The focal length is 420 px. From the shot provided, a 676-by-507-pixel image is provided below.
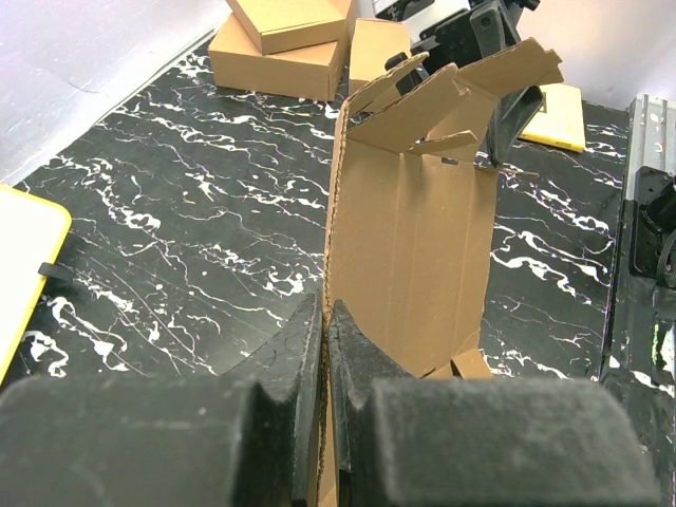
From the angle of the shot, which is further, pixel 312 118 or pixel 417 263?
pixel 312 118

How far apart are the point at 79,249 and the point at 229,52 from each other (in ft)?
1.144

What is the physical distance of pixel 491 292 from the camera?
0.459 meters

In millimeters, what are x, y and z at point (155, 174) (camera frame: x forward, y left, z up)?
(538, 227, 106)

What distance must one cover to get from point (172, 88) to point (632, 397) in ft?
2.356

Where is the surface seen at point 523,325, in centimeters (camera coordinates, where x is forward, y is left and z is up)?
(43.7, -20.5, -7.4)

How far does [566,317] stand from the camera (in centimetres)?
44.4

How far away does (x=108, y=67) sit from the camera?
0.605 metres

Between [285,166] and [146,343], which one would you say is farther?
[285,166]

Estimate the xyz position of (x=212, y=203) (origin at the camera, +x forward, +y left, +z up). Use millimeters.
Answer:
(514, 146, 66)

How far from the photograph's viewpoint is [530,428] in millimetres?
31

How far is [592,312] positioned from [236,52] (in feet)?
1.890

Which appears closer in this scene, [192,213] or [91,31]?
[192,213]

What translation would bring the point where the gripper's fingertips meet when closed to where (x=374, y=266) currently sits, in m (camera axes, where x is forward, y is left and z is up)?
(0.084, -0.027, 0.013)

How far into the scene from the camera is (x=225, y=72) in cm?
63.0

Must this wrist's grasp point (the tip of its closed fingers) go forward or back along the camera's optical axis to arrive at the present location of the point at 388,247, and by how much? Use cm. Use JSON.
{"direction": "forward", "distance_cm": 9.5}

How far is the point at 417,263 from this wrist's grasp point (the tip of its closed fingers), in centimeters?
14.5

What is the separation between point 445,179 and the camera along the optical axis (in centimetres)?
29.2

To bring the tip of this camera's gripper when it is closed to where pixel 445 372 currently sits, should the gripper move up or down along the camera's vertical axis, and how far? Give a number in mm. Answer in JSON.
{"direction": "down", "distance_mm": 77}

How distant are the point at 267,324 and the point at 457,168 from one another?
240 millimetres

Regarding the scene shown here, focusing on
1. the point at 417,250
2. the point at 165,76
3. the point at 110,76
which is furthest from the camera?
the point at 165,76

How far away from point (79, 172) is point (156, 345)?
0.282m

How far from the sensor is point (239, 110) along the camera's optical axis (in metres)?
0.621

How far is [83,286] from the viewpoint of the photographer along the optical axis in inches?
17.30

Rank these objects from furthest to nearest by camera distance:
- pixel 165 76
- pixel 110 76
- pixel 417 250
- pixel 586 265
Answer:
pixel 165 76
pixel 110 76
pixel 586 265
pixel 417 250

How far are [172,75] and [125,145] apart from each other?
0.172 m

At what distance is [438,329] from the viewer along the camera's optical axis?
1.071 feet
